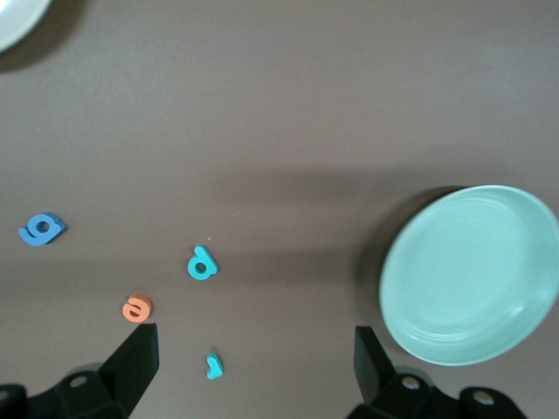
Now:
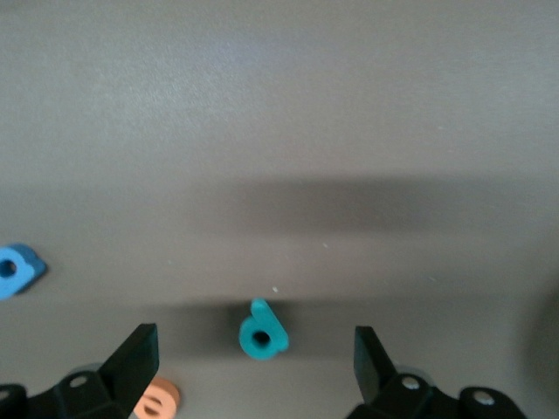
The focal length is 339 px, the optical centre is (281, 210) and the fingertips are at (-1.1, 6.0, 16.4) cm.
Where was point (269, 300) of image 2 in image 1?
[206, 245]
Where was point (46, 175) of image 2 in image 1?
[67, 168]
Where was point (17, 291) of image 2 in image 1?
[48, 241]
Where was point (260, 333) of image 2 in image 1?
[200, 264]
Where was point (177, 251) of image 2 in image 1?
[149, 216]
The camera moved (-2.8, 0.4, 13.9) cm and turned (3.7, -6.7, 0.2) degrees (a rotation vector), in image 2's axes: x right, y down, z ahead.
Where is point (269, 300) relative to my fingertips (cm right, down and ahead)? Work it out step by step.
Same point in image 1: (206, 245)
Lens distortion: small
Without the rotation = (206, 245) rotated by (-3.7, 6.7, -0.2) degrees = (246, 267)
Disparity in y = 267 - 300 = -33 px
Pixels from centre = 267 - 210 = 57 px
Depth = (focal length * move down - pixels from centre * move ahead) / disparity = (339 * 0.4 - 57 * 13.9) / (-33) = (135.6 - 792.3) / (-33) = -656.7 / (-33) = 19.9 cm
Right of the camera = (x - centre x) * depth / focal length = (269 - 281) * 19.9 / 339 = -0.7 cm
Down from the camera = (y - centre y) * depth / focal length = (300 - 210) * 19.9 / 339 = 5.3 cm
From the fingertips = (right, down, depth) - fingertips = (-0.7, 5.3, 19.9) - (-1.1, 6.0, 16.4) = (0.4, -0.7, 3.5) cm
If I closed now, would that point be between the fingertips? no
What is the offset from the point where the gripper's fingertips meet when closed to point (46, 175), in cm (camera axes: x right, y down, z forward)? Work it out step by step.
Same point in image 1: (67, 168)
Lens distortion: small
Without the rotation = (67, 168) rotated by (-3.7, 6.7, -0.2) degrees = (120, 193)
Disparity in x = 120 - 46 = 74 px
Pixels from centre = 120 - 281 = -161 px
Depth = (focal length * move right - pixels from centre * move ahead) / disparity = (339 * (-2.8) - (-161) * 13.9) / 74 = (-949.2 - (-2237.9)) / 74 = 1288.7 / 74 = 17.4 cm
Right of the camera = (x - centre x) * depth / focal length = (46 - 281) * 17.4 / 339 = -12.1 cm
Down from the camera = (y - centre y) * depth / focal length = (175 - 210) * 17.4 / 339 = -1.8 cm
From the fingertips = (right, down, depth) - fingertips = (-12.1, -1.8, 17.4) - (-1.1, 6.0, 16.4) = (-11.0, -7.8, 1.0) cm
If I closed now, would that point be between the fingertips? no
